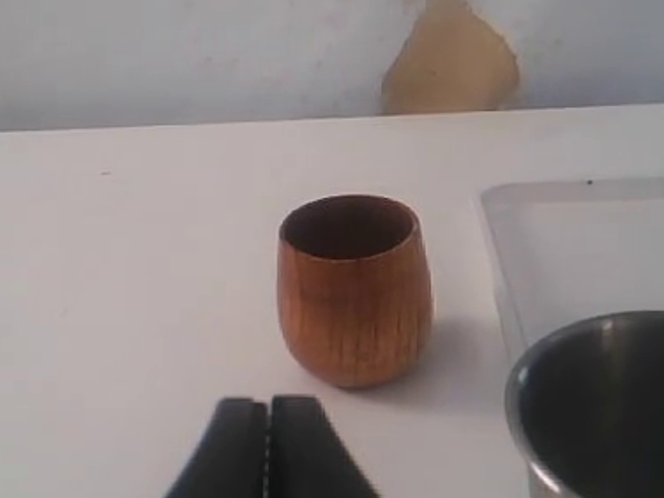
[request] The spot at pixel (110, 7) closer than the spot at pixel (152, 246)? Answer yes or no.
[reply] no
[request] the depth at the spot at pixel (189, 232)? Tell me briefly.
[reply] That's 57 centimetres.
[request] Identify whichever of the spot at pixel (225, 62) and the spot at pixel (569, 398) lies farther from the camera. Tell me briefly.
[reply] Probably the spot at pixel (225, 62).
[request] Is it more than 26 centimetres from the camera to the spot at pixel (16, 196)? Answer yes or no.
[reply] yes
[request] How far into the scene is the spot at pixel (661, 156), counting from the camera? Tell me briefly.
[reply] Somewhere near 63 centimetres.
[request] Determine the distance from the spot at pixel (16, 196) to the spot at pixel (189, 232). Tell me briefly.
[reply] About 16 centimetres.
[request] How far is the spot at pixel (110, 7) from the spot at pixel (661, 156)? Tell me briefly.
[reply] Looks like 45 centimetres.
